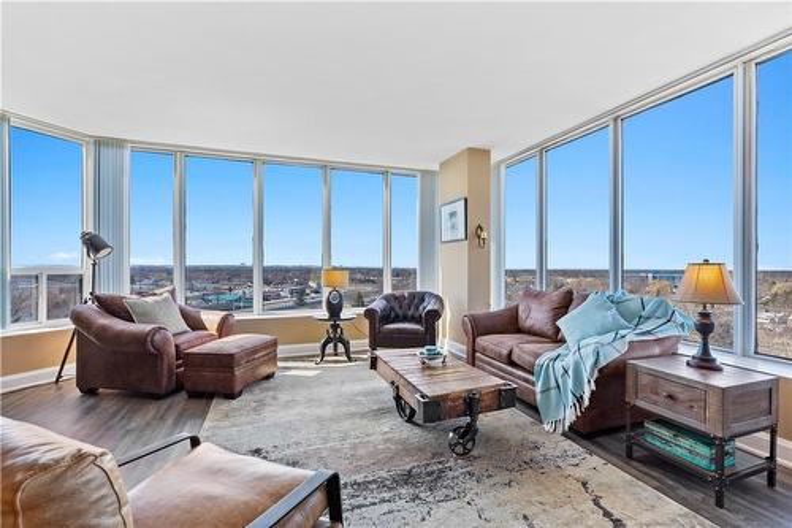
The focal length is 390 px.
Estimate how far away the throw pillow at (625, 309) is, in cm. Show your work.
Opposite edges: (607, 298), (642, 298)
Physical size ≈ 28.3 cm
Size in pixels = 642 − 607 = 35 px
Depth = focal length × physical size / size in pixels = 390 × 28.3 / 35 = 315.3 cm
